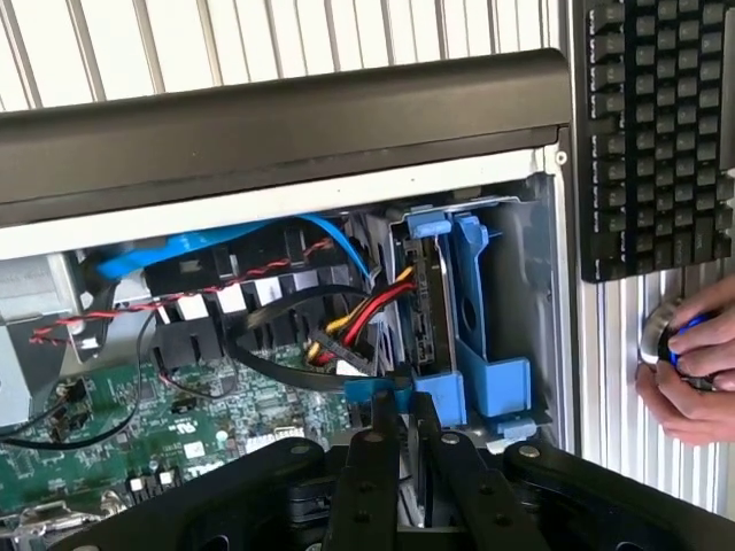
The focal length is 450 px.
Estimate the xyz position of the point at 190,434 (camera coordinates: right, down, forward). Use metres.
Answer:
(-0.133, 0.116, 0.338)

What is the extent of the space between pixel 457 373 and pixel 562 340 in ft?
0.16

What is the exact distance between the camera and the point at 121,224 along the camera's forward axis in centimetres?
15.9

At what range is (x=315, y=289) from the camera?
0.22m

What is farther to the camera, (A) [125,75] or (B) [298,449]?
(A) [125,75]

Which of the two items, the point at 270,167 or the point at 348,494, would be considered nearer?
the point at 348,494

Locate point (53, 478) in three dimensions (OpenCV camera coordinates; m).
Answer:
(-0.231, 0.146, 0.329)

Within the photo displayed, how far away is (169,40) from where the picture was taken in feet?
0.99

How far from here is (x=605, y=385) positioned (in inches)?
16.28

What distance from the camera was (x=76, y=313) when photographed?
0.551 feet

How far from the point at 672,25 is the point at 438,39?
6.46 inches

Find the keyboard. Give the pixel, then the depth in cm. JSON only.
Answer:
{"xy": [655, 137], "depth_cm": 33.0}

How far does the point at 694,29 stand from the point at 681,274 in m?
0.20

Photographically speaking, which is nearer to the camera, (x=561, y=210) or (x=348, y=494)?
(x=348, y=494)

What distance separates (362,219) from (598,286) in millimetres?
244

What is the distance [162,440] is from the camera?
13.21 inches

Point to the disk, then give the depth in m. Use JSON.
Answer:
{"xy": [430, 310], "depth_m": 0.204}

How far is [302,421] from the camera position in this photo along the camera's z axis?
35.1 cm

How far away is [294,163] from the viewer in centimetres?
16.4
